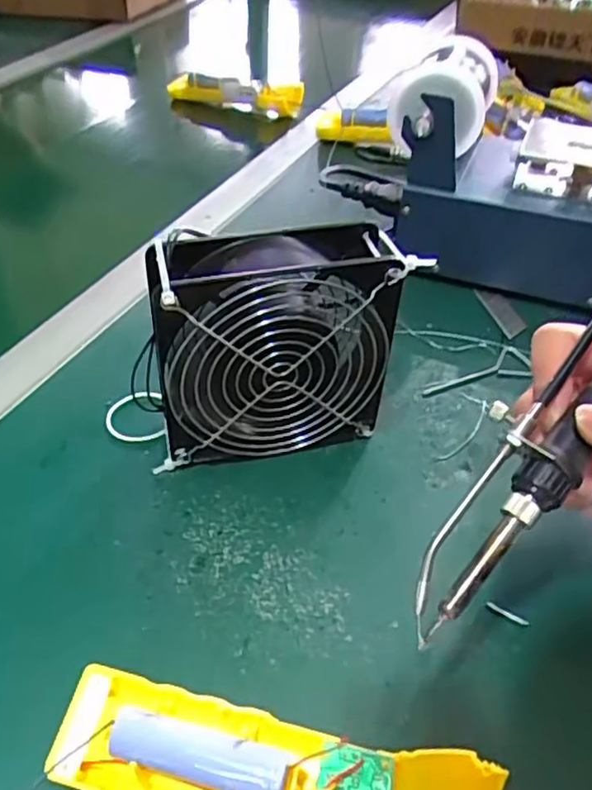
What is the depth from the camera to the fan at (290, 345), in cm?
34.6
